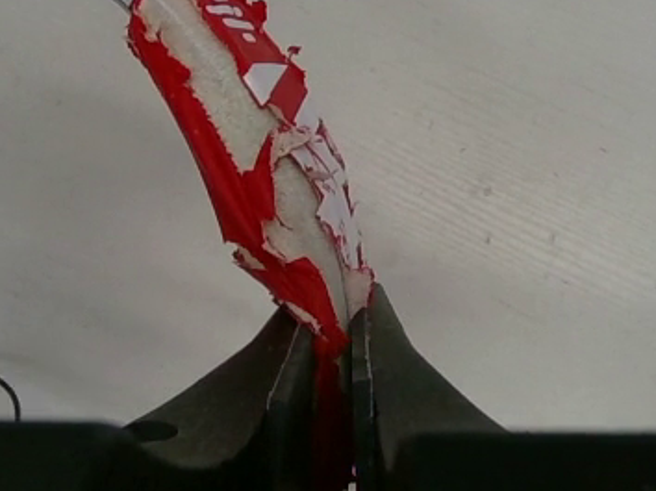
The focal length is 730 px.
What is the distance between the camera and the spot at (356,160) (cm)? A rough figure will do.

35

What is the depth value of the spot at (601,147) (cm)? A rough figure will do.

33

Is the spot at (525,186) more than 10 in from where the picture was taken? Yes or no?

yes

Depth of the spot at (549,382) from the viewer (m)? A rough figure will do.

0.34

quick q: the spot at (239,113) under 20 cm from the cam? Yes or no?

yes

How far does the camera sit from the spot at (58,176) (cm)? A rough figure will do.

36

